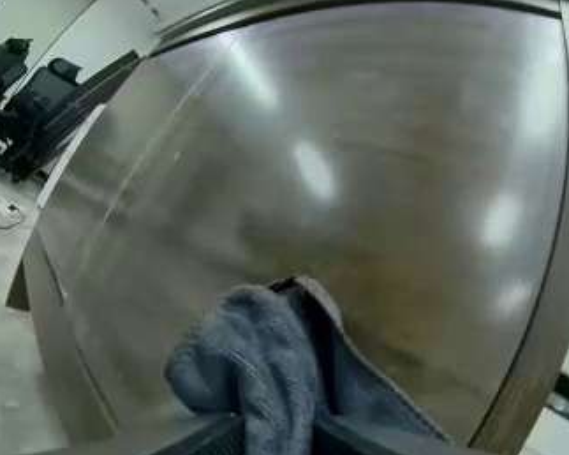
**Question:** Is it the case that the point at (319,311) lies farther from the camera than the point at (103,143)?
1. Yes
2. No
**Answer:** 2. No

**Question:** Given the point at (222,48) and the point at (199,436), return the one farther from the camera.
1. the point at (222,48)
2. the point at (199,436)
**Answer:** 1. the point at (222,48)

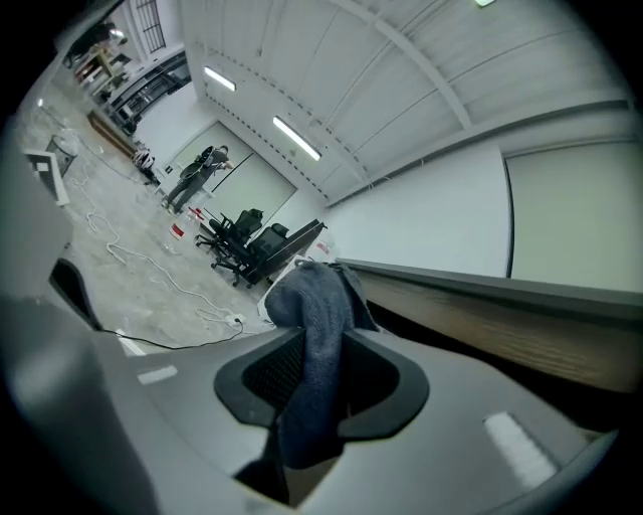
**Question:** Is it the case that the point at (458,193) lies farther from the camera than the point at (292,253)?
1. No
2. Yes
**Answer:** 1. No

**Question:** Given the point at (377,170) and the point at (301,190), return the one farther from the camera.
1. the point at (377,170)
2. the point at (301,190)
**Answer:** 2. the point at (301,190)

